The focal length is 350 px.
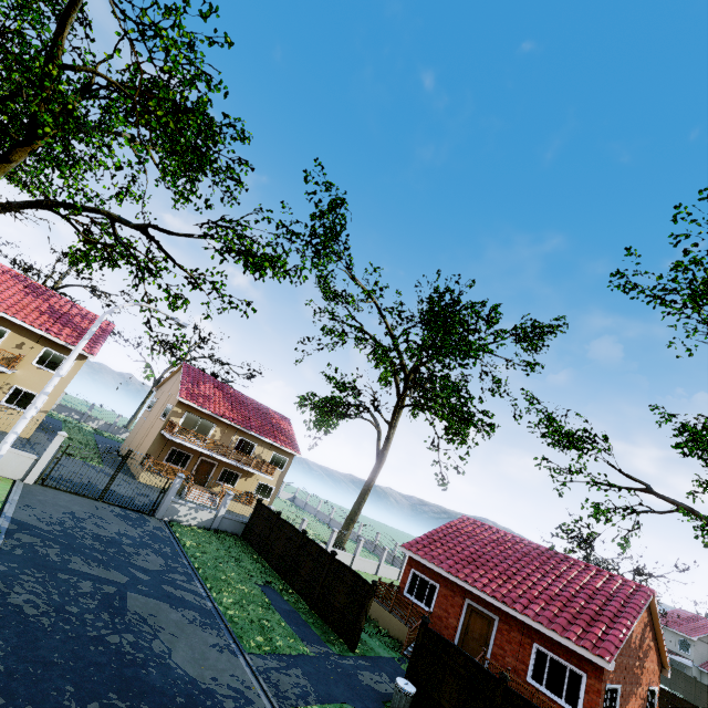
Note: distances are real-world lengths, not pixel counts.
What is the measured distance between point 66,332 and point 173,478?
13.4m

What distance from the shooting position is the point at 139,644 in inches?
367

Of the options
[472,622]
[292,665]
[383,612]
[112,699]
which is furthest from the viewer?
[383,612]

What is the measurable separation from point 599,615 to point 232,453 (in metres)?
28.2

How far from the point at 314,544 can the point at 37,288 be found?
2899 centimetres

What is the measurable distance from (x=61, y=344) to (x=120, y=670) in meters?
24.6

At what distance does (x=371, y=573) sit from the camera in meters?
30.1

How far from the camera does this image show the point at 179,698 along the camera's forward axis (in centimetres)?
817

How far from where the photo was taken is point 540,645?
15.1 m

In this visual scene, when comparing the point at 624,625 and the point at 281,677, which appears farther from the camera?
the point at 624,625

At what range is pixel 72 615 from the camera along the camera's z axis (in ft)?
30.4

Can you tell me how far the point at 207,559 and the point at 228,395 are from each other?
798 inches

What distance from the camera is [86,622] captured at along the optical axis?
364 inches

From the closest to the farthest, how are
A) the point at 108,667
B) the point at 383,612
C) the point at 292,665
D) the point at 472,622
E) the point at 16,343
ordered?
the point at 108,667 < the point at 292,665 < the point at 472,622 < the point at 383,612 < the point at 16,343

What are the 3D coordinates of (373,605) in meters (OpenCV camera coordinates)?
(1.04, 13.53, 19.03)

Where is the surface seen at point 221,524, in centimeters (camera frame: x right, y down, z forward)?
(-836, 1080, 2238)

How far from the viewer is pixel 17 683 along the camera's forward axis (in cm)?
679

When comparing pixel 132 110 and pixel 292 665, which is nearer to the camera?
pixel 292 665

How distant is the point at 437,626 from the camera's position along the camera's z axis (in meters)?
18.2

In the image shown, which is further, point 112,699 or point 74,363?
point 74,363

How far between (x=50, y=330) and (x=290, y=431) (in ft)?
74.4

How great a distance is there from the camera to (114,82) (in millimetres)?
13305

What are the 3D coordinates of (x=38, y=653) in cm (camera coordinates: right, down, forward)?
(-684, 648, 766)
